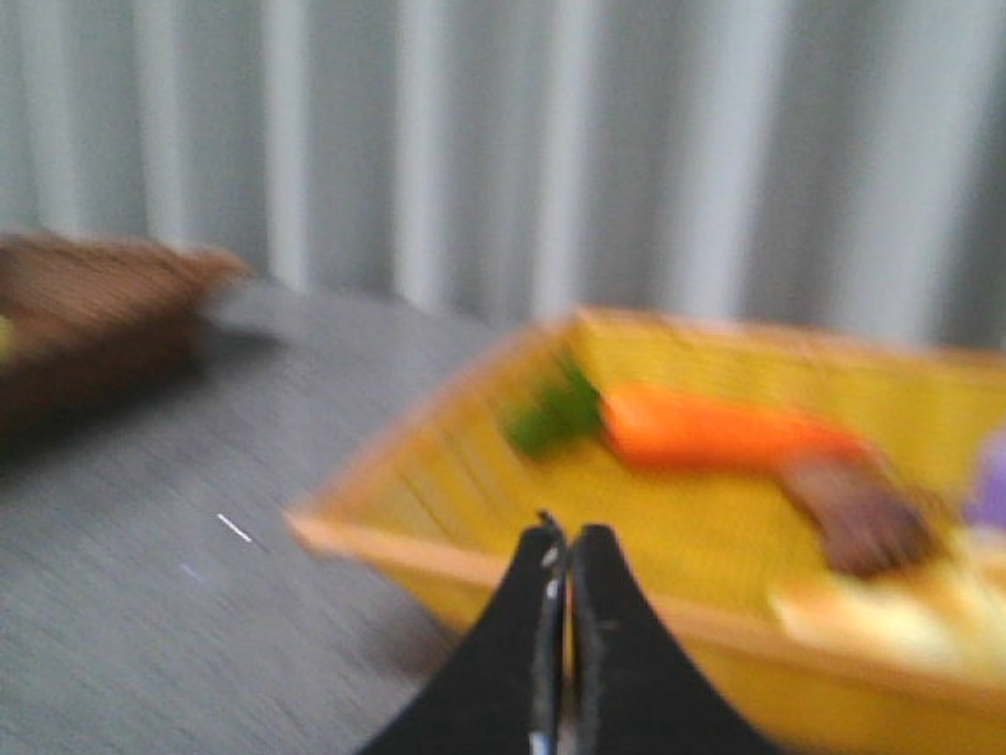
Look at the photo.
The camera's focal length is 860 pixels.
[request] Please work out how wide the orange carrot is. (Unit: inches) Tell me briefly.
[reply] Around 1.4 in, I'd say.
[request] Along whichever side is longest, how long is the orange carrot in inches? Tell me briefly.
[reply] Around 5.2 in long.
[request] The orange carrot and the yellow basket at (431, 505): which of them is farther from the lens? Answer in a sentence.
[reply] The orange carrot lies farther out.
